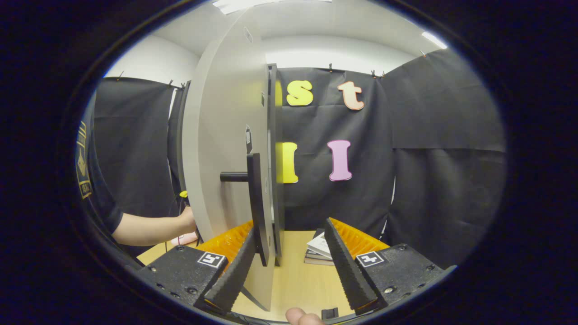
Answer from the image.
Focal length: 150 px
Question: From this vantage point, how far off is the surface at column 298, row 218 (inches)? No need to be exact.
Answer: 35

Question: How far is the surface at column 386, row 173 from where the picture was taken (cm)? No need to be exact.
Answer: 82

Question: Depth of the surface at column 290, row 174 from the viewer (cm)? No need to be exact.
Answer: 87

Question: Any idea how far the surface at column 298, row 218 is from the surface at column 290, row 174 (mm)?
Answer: 339

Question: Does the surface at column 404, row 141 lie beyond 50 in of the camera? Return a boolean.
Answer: False

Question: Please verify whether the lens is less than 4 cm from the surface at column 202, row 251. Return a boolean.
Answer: False

